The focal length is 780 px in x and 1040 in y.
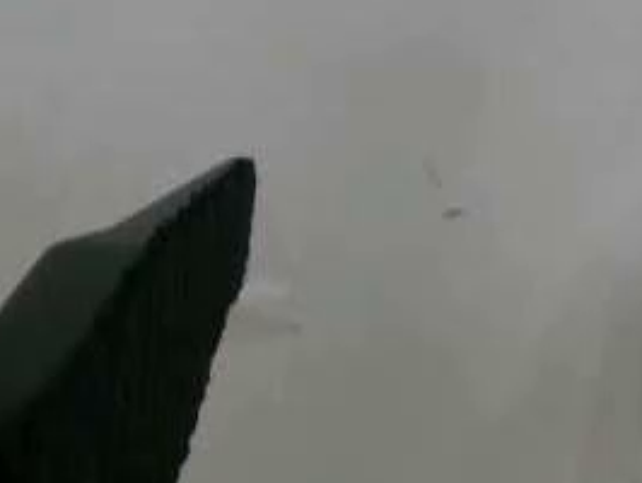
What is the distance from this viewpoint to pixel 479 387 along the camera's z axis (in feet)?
1.503

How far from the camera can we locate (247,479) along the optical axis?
1.581 ft

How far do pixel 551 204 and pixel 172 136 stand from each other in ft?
0.703

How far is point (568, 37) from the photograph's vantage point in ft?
1.387

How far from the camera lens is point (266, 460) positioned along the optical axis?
18.85 inches

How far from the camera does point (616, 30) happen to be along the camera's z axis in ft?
1.374

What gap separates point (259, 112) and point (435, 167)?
0.100 meters

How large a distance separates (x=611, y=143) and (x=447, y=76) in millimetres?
100

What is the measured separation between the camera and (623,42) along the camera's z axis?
0.420 meters

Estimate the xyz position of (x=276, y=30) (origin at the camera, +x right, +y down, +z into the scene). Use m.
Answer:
(-0.022, -0.087, 0.442)

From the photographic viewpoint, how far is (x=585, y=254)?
0.440m

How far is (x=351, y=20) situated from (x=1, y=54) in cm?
18.7

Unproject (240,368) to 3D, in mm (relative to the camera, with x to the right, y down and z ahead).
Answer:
(-43, 54, 472)

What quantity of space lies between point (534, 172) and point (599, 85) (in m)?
0.053

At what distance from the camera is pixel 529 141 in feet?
1.424

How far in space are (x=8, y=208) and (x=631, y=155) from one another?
0.349m

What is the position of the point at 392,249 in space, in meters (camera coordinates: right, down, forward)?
(0.042, 0.003, 0.453)

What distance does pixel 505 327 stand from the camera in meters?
0.451
